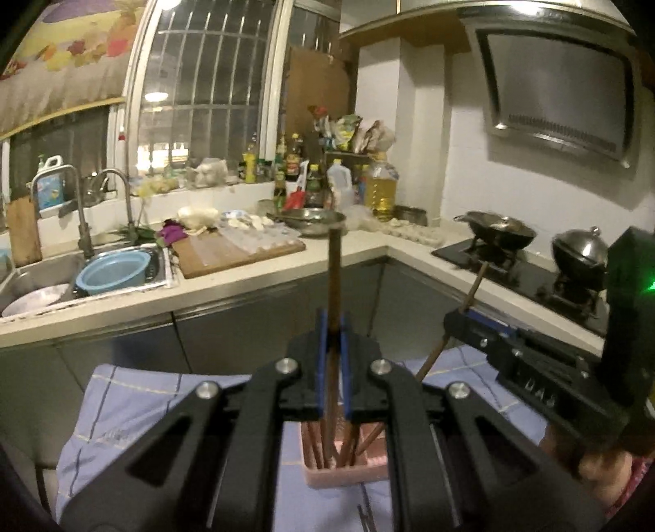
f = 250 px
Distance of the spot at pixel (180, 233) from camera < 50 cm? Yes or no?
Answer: No
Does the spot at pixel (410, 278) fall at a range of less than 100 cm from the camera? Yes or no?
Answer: Yes
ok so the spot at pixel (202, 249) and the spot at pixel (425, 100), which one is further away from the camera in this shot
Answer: spot at pixel (425, 100)
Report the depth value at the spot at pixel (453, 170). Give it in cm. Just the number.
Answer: 113
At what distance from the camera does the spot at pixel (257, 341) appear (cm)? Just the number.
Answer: 67
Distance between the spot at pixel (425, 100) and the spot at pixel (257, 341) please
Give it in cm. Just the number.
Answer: 131
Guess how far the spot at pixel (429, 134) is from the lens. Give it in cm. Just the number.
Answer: 109
